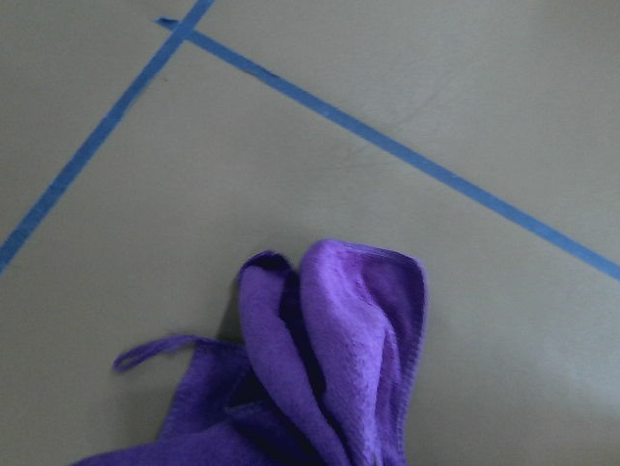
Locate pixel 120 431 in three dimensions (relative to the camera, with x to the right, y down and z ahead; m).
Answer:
(-0.099, 0.104, 0.237)

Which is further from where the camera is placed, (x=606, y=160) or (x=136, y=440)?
(x=606, y=160)

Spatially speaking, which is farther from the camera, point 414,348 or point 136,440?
point 414,348

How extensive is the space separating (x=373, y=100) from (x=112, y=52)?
17.3 centimetres

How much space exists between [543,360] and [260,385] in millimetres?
174

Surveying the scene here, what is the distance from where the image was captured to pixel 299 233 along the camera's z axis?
27.6 cm

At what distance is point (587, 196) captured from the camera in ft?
1.01

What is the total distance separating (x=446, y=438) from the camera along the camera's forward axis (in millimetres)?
259

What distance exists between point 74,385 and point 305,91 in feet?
0.73

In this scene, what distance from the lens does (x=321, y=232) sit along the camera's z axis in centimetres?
27.9

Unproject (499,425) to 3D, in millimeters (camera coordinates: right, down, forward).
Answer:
(111, 113, 264)

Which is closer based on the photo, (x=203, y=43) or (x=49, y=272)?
(x=49, y=272)

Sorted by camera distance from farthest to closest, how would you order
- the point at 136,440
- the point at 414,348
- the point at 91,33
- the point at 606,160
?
1. the point at 606,160
2. the point at 91,33
3. the point at 414,348
4. the point at 136,440

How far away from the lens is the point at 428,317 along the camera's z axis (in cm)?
27.4

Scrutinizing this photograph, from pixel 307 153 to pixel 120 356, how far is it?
0.16 metres

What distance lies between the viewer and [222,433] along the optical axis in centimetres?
21.9

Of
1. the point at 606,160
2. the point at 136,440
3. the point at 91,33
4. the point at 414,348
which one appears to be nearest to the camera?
the point at 136,440

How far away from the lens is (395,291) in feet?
0.88

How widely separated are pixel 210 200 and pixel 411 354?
150 millimetres

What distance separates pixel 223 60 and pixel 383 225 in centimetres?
15.1

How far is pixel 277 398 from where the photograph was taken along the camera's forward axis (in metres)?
0.21

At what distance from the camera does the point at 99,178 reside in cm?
26.9

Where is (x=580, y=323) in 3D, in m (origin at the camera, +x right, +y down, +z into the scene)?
(0.172, 0.058, 0.286)
